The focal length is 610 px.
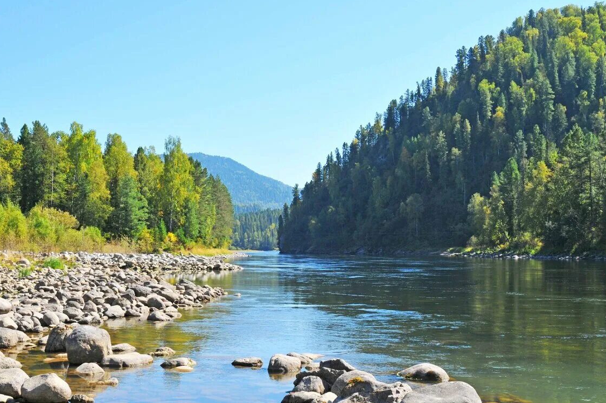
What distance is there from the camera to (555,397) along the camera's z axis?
42.4ft

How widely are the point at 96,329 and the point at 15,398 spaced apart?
4.21 meters

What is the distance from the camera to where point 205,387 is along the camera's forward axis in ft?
44.9

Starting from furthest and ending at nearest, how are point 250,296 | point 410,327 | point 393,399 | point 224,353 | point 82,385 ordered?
point 250,296 > point 410,327 > point 224,353 > point 82,385 > point 393,399

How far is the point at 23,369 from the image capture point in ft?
48.6

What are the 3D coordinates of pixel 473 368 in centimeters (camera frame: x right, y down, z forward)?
(436, 427, 1567)

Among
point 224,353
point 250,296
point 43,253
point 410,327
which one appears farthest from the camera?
point 43,253

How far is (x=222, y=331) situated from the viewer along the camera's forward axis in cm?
2151

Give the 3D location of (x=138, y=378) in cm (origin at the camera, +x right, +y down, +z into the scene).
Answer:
(-383, 413, 1424)

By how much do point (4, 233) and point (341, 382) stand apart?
5291 cm

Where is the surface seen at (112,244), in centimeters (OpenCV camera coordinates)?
(-2435, 553, 7832)

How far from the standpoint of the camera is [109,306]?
25739 mm

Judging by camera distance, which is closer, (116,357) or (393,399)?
(393,399)

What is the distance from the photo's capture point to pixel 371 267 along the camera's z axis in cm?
7108

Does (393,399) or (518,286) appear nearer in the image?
(393,399)

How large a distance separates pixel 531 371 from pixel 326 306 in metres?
15.7

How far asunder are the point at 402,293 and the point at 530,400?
23.9m

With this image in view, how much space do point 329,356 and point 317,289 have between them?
75.1 ft

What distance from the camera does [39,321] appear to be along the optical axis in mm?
21374

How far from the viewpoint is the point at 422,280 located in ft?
155

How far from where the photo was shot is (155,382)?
45.8 ft

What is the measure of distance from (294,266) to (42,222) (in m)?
31.3

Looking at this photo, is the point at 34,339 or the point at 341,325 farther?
the point at 341,325
